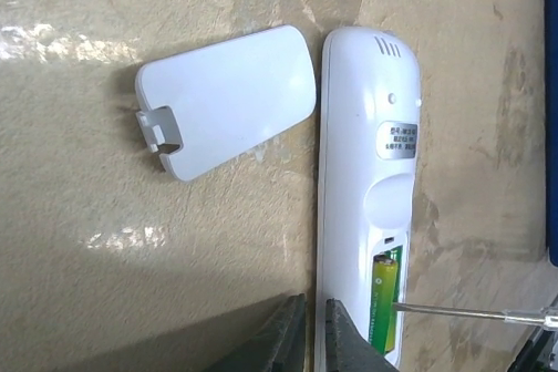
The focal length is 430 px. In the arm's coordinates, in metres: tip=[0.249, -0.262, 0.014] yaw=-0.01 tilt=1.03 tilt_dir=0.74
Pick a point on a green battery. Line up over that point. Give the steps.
Green battery: at (386, 269)
Going straight down, the gripper lands at: (296, 305)
Error right in the image ≈ 0.026 m
Error up in the image ≈ 0.012 m
Image right, in the arm's axes = (cos(yaw), sin(yaw)) = (cos(-0.01), sin(-0.01)) = (1.000, -0.010)
Image up, in the arm's axes = (-sin(yaw), cos(yaw)) = (0.010, 1.000)
Move = error right × image right + error up × image up = 0.026 × (1.000, -0.010) + 0.012 × (0.010, 1.000) = (0.026, 0.012) m
Goal = tip + move = (0.249, -0.262) + (0.026, 0.012) = (0.275, -0.250) m
Length of the move = √(0.026² + 0.012²) = 0.029 m
Lined up already (within 0.02 m)? 0.029 ≥ 0.02, so no
